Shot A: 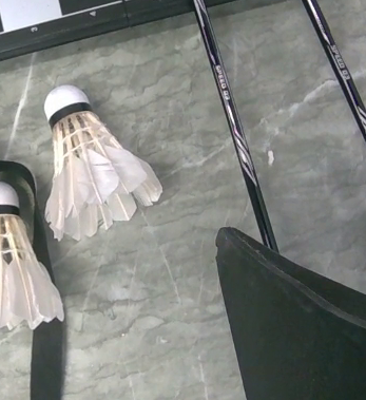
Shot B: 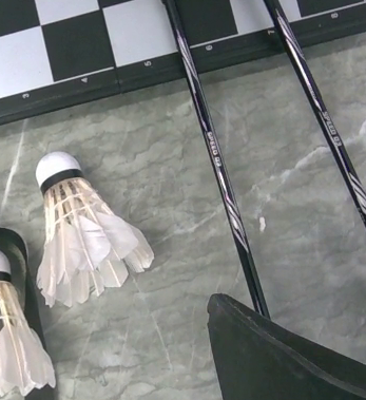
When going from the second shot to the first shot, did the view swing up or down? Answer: down
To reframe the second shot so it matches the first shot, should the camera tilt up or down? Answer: down
